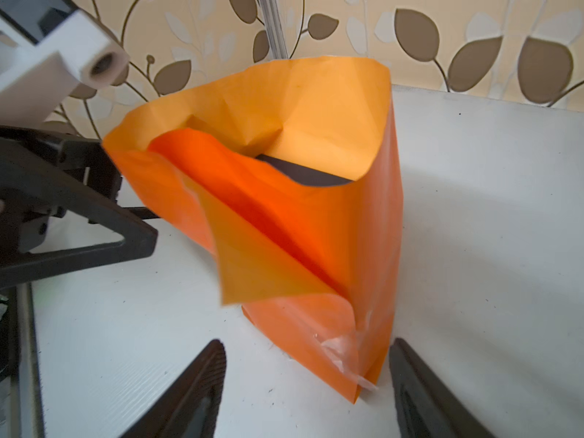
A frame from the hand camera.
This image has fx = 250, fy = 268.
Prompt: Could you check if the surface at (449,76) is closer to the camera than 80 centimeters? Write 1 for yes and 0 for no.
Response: 1

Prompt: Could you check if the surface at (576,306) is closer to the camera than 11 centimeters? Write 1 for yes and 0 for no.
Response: 0

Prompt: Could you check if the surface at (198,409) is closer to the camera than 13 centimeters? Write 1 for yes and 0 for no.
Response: 1

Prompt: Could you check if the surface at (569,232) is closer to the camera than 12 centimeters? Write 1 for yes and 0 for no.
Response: 0

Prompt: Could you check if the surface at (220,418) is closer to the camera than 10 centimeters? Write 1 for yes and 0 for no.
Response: 0

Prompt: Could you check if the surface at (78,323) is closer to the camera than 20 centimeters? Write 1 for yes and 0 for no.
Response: 0

